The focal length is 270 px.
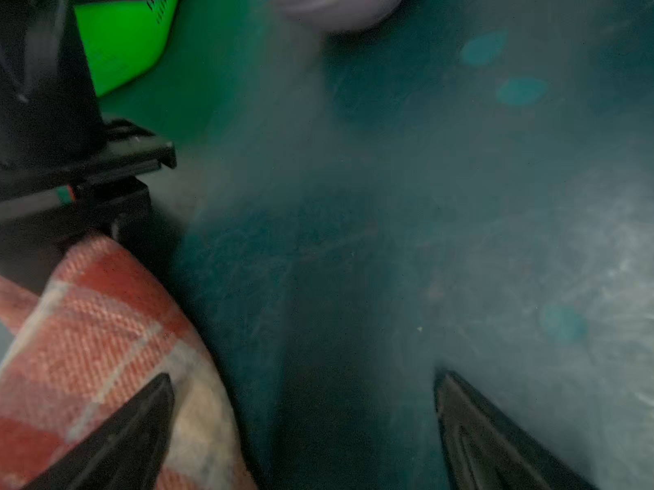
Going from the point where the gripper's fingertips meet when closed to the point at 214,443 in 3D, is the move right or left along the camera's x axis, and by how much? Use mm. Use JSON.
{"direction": "left", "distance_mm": 38}

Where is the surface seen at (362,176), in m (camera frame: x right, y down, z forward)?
(0.018, -0.033, 0.142)

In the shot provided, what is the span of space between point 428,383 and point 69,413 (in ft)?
0.416

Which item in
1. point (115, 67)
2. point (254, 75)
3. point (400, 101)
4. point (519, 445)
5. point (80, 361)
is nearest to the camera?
point (519, 445)

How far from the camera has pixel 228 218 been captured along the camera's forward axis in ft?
0.581

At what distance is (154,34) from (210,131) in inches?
6.66

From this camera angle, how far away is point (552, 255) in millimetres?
101

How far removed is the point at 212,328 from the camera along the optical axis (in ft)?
0.521

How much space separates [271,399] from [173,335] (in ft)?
0.176

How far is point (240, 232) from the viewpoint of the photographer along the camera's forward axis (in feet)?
0.554

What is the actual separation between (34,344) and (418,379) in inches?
5.73

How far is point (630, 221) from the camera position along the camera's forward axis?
9.5 centimetres

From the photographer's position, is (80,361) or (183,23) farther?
(183,23)

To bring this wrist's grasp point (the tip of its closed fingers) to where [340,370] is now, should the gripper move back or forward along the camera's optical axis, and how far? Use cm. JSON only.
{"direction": "forward", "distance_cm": 2.5}

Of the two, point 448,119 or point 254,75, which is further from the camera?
point 254,75

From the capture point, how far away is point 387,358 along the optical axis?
11.5cm

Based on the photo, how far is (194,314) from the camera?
0.168 m

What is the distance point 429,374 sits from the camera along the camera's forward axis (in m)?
0.107

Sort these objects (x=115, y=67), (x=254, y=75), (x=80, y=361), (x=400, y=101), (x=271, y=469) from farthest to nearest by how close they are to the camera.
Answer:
1. (x=115, y=67)
2. (x=254, y=75)
3. (x=400, y=101)
4. (x=271, y=469)
5. (x=80, y=361)

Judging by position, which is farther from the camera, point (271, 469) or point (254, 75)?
point (254, 75)

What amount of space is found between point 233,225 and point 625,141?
180 millimetres

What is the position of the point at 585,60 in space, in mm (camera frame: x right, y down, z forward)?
(101, -68, 113)

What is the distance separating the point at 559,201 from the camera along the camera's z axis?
104 millimetres

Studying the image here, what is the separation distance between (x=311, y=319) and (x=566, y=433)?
3.68 inches

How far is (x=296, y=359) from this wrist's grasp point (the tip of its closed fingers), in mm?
36

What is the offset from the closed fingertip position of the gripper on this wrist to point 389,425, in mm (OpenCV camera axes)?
(30, 16, 12)

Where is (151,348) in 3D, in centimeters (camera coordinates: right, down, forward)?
(-7.2, 3.9, 10.8)
